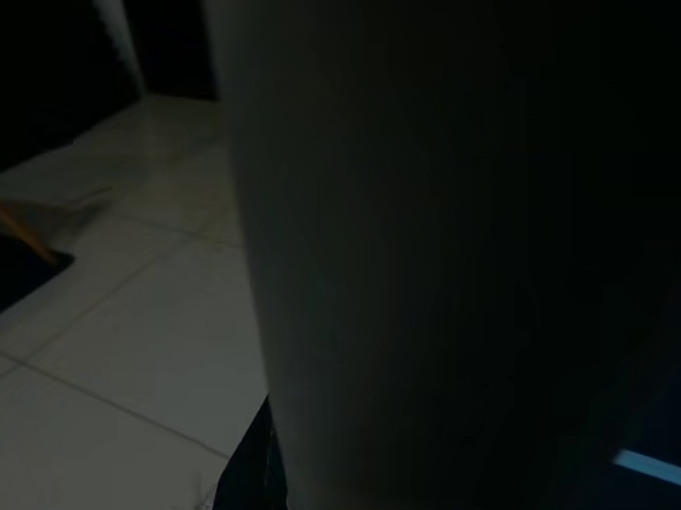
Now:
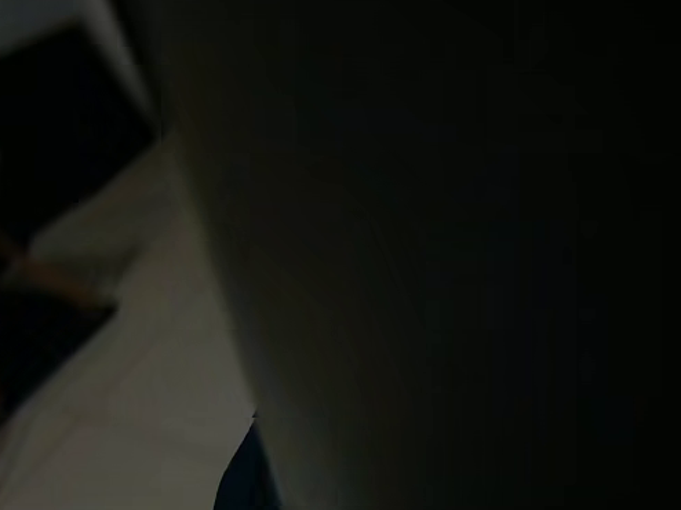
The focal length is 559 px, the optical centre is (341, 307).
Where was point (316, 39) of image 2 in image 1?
out of view
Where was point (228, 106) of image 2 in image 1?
on the gripper
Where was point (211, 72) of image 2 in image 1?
on the gripper
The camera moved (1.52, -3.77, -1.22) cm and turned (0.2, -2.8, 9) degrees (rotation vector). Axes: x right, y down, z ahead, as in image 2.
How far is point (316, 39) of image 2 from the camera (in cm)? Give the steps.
Match in image 1: out of view, so can't triangulate
Depth by eye ≈ 9.6 cm
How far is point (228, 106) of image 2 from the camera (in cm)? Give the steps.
Match in image 1: it moves with the camera, so can't triangulate
Depth by eye ≈ 6.6 cm
